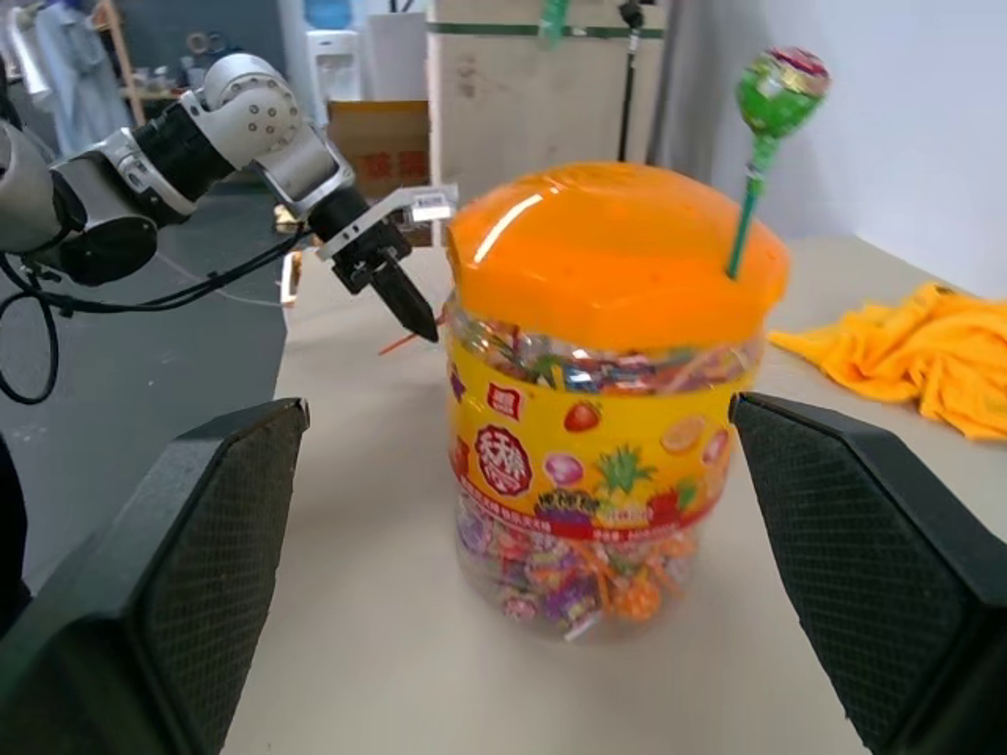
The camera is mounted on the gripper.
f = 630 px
<question>Not the length, the width: how wide is the jar at (x=606, y=342), in millimetres?</question>
<answer>125 mm</answer>
<question>What is the true length of the jar at (x=606, y=342), not its size in pixels, in millimetres?</question>
<answer>229 mm</answer>
<question>If I'm looking through this camera, how far away is the jar at (x=606, y=342), in millimetres?</question>
<answer>221 mm</answer>
